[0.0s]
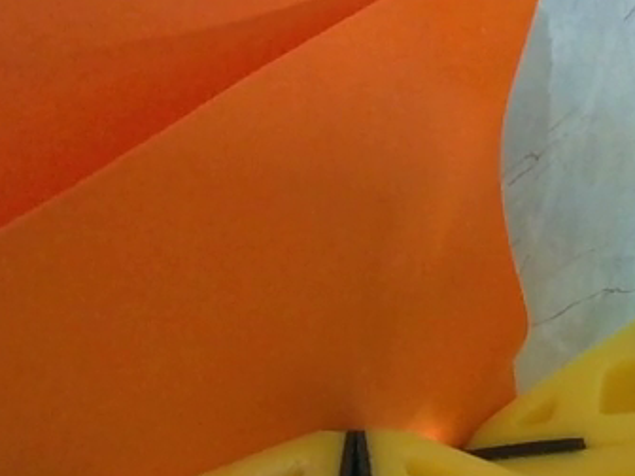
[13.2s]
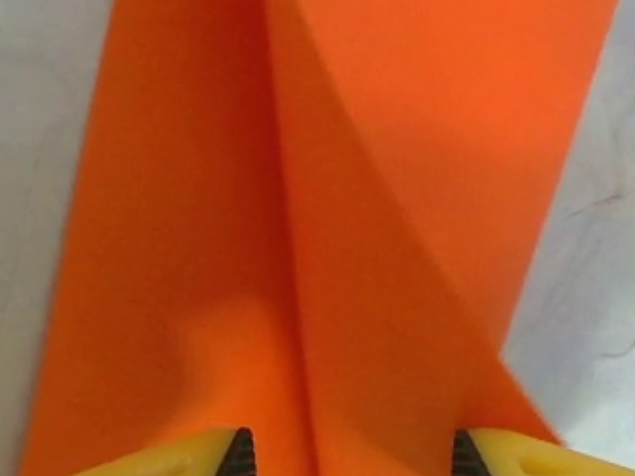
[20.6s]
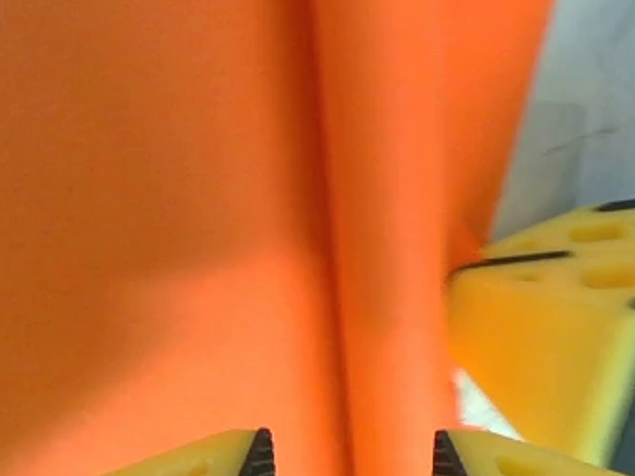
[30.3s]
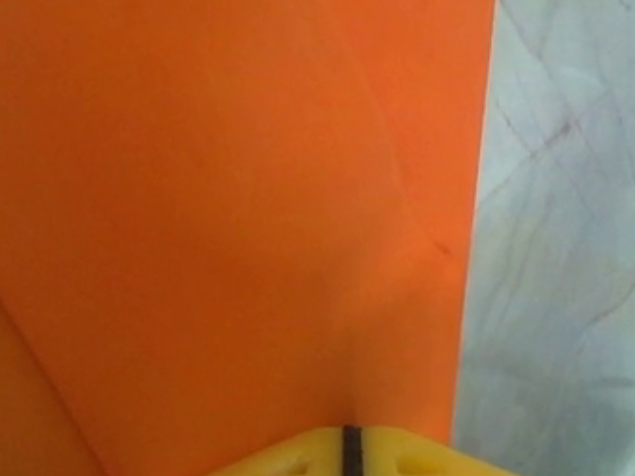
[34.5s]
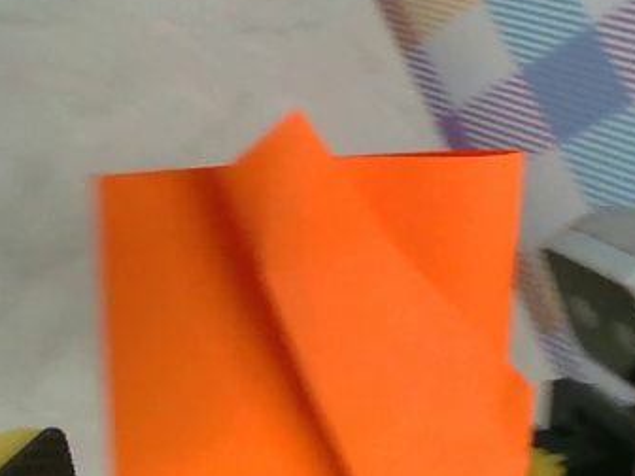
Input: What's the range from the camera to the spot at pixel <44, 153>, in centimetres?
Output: About 43.5 cm.
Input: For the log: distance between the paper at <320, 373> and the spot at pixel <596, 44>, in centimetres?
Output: About 65.9 cm.
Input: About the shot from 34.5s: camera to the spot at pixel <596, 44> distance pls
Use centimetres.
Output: About 71.3 cm.
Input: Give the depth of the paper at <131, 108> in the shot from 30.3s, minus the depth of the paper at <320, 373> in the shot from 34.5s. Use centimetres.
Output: -9.4 cm.
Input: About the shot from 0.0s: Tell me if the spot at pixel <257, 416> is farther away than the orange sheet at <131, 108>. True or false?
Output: True.
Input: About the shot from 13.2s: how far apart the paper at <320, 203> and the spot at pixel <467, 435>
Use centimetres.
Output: About 3.7 cm.
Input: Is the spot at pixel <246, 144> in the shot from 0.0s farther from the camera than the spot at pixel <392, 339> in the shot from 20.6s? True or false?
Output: False.
